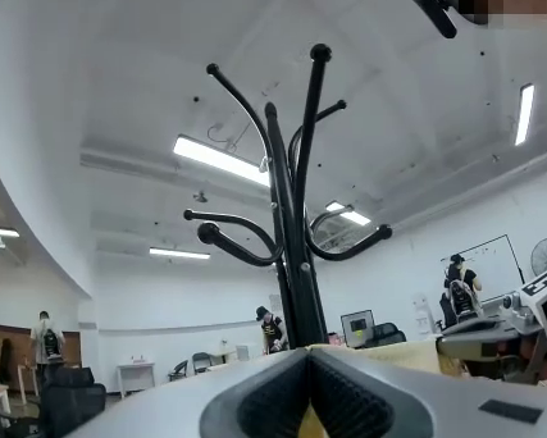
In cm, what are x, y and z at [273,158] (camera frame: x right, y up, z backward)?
(-0.1, 10.5, -33.6)

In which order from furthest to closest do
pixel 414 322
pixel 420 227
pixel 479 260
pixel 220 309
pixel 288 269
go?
pixel 220 309, pixel 420 227, pixel 414 322, pixel 479 260, pixel 288 269

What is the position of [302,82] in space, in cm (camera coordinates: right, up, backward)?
(29.4, 163.2, -211.9)

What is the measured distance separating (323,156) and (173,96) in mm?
2274

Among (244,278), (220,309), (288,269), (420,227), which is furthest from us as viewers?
(244,278)

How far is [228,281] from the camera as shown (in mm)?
5414

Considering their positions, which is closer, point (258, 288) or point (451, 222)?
point (451, 222)

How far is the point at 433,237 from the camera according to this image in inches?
127.93

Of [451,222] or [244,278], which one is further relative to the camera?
[244,278]

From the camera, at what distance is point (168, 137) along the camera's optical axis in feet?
8.019

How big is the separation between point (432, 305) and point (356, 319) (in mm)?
2297

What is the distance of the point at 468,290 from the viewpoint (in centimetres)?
156.8

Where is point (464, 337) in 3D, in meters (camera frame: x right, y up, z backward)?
(0.217, -0.127, -0.127)

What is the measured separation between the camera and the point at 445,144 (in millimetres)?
2781

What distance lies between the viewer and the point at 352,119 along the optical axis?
2588mm

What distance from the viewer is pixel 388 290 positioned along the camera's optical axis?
368.8 centimetres

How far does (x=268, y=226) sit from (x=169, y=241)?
7.508 feet

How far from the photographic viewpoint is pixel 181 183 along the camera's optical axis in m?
2.784

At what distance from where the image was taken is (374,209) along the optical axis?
169.46 inches

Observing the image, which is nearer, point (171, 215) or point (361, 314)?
point (361, 314)

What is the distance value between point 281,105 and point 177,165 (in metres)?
1.632

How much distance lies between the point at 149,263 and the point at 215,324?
7.596ft

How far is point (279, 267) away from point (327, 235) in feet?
15.834
